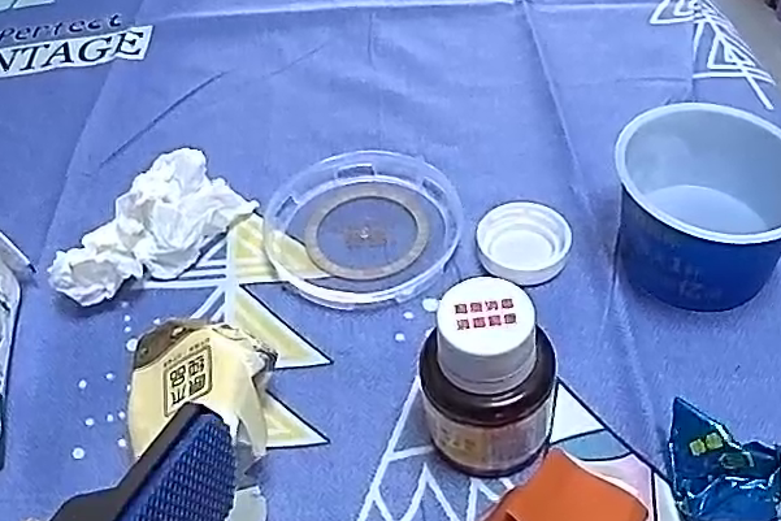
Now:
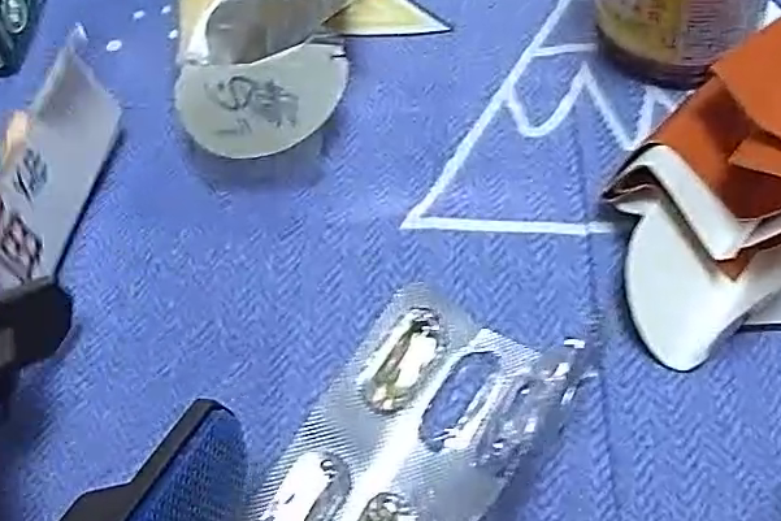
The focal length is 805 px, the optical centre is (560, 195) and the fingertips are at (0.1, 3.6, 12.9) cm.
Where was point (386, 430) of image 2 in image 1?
out of view
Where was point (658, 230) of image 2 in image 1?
out of view
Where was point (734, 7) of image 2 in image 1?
[523, 439]
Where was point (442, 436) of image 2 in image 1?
out of view
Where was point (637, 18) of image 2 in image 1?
[457, 448]
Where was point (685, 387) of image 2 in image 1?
out of view
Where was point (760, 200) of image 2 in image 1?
out of view
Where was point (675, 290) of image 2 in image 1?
out of view
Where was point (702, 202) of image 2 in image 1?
out of view
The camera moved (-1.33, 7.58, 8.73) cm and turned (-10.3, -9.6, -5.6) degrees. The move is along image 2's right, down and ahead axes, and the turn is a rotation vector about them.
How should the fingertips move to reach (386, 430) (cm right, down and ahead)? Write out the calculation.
In image 1: out of view, so can't triangulate
Depth ≈ 14.1 cm
Right of the camera ≈ -3.2 cm
Down from the camera ≈ 4.3 cm
Offset = (right, down, depth) − fingertips = (-3.2, 4.3, 14.1) − (0.1, 3.6, 12.9) = (-3.3, 0.7, 1.2) cm
Between the fingers? maybe
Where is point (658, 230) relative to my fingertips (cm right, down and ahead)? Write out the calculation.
In image 1: out of view, so can't triangulate
Depth ≈ 15.6 cm
Right of the camera = (x − centre x) × depth ÷ focal length = (658 − 560) × 15.6 ÷ 805 = 1.9 cm
Down from the camera = (y − centre y) × depth ÷ focal length = (230 − 195) × 15.6 ÷ 805 = 0.7 cm
Offset = (right, down, depth) − fingertips = (1.9, 0.7, 15.6) − (0.1, 3.6, 12.9) = (1.8, -2.9, 2.7) cm
Between the fingers? no
